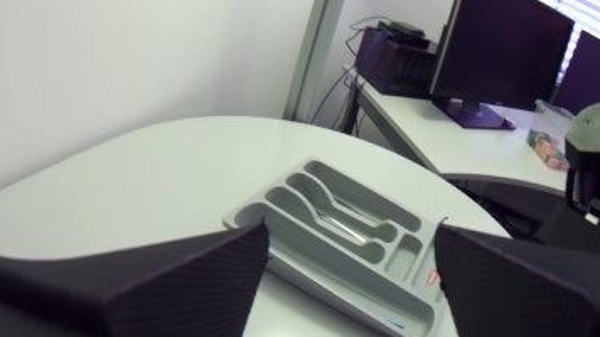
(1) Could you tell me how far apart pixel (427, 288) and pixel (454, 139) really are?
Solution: Best guess: 734 mm.
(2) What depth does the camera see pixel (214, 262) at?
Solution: I'd estimate 75 mm.
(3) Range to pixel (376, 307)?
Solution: The camera is 557 mm from pixel (376, 307).
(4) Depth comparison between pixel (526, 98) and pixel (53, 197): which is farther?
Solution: Pixel (526, 98), it's more distant.
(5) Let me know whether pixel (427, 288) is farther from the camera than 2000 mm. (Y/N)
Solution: N
